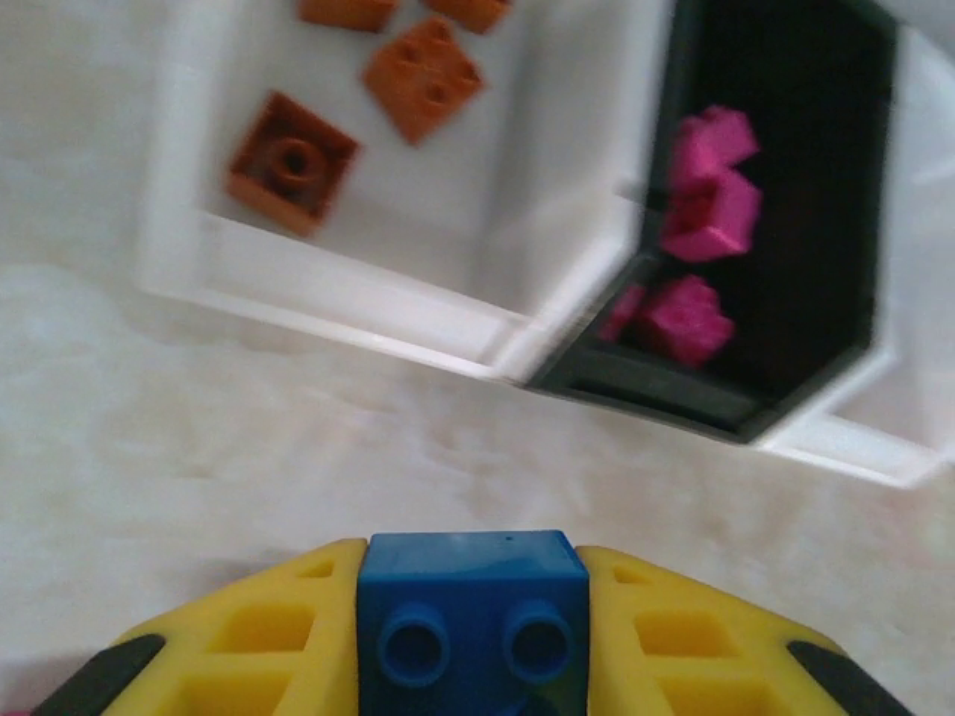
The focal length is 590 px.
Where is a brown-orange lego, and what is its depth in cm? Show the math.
Location: (423, 78)
Edge pixels: (383, 106), (462, 50)
Size in the image = sqrt((462 - 383)^2 + (106 - 50)^2) = 97 px
Real size ≈ 3.5 cm
Depth = focal length * real size / size in the image = 590 * 3.5 / 97 = 21.3 cm
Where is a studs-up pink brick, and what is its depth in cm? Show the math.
Location: (684, 327)
Edge pixels: (655, 292), (715, 352)
Size in the image = sqrt((715 - 655)^2 + (352 - 292)^2) = 85 px
Real size ≈ 3.7 cm
Depth = focal length * real size / size in the image = 590 * 3.7 / 85 = 25.7 cm
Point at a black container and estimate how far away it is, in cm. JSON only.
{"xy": [808, 66], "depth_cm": 25.4}
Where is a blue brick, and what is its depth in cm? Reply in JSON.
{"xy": [475, 618], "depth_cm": 7.6}
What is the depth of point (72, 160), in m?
0.17
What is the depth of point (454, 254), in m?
0.23
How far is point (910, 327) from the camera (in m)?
0.31
